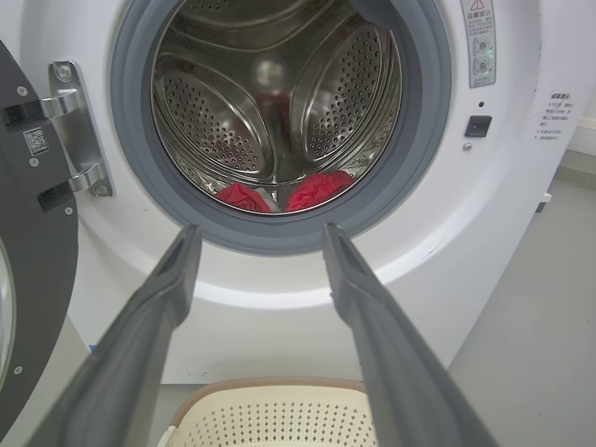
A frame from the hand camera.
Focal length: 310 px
far object the surface at (199, 38) vs the surface at (256, 401) - the surface at (199, 38)
direct distance the surface at (296, 210)–the surface at (256, 401) - 28.6 cm
depth at the surface at (328, 151) - 75.6 cm
the surface at (549, 401) observed depth - 58.7 cm
the surface at (549, 401) / the surface at (211, 303) distance - 63.8 cm
